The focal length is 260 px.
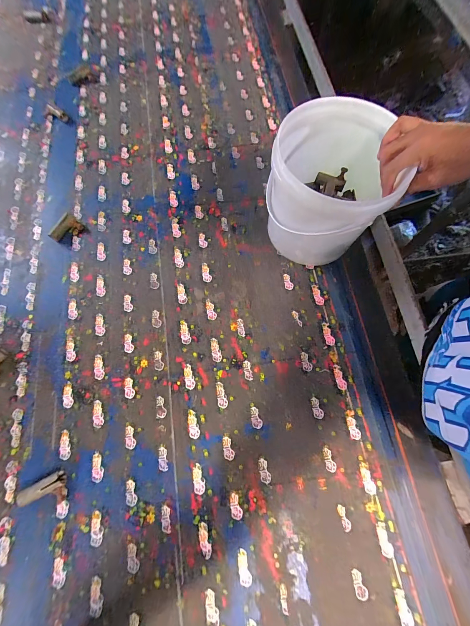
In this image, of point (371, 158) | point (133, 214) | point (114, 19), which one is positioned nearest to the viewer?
point (371, 158)

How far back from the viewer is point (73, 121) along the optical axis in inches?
26.26

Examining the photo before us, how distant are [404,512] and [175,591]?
345mm

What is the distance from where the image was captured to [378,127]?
44.0 cm

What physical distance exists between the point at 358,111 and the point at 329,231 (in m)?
0.216

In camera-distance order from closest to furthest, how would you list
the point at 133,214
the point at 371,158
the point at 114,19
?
the point at 371,158, the point at 133,214, the point at 114,19

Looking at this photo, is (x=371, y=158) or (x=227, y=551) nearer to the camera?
(x=227, y=551)

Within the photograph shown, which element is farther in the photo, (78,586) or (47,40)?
(47,40)

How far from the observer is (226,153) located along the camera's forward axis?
61.1 cm

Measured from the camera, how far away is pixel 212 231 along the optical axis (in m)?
0.538

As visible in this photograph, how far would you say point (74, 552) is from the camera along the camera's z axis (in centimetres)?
36.9

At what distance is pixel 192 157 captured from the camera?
1.988ft

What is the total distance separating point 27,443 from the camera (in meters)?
0.418

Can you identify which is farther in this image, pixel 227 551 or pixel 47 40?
pixel 47 40

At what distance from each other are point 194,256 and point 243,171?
0.243m

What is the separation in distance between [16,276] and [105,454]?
0.387m

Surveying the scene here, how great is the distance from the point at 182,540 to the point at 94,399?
0.249 metres

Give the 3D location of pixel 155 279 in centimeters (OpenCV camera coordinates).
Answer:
(-15.4, -6.4, 50.3)

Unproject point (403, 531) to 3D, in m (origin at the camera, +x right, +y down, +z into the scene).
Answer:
(0.244, 0.316, 0.376)

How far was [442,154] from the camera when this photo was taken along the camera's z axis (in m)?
0.334

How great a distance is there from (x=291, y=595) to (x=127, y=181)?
0.791 m

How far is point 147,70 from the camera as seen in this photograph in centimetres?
73.1

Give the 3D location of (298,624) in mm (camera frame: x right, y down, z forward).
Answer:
(83, 411, 343)
